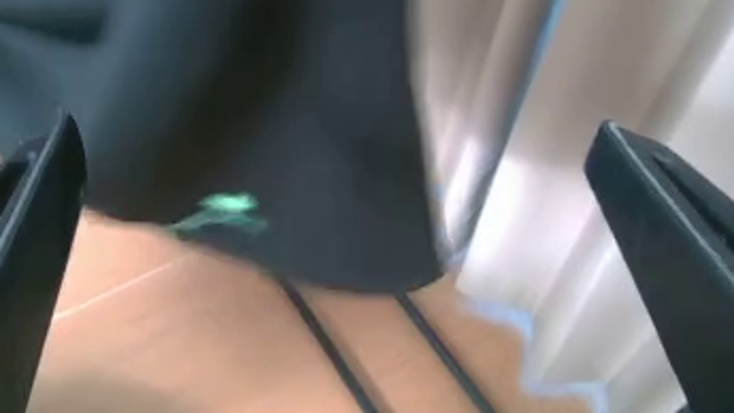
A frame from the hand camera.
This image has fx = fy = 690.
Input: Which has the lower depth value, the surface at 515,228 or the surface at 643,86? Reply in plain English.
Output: When the surface at 515,228 and the surface at 643,86 are compared by distance to the camera, the closer is the surface at 643,86.
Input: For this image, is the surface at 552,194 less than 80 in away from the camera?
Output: Yes.
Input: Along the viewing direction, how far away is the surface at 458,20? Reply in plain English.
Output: The photo places the surface at 458,20 at a depth of 37.6 in.
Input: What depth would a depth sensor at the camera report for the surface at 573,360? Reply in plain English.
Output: Seen from the camera, the surface at 573,360 lies at a depth of 43.1 in.
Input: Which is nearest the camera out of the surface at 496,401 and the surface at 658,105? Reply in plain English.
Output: In this photo, of the surface at 496,401 and the surface at 658,105, the one closer to the camera is the surface at 658,105.
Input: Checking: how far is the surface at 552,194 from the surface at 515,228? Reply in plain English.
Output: Taking depth into account, the surface at 552,194 and the surface at 515,228 are 3.7 in apart.
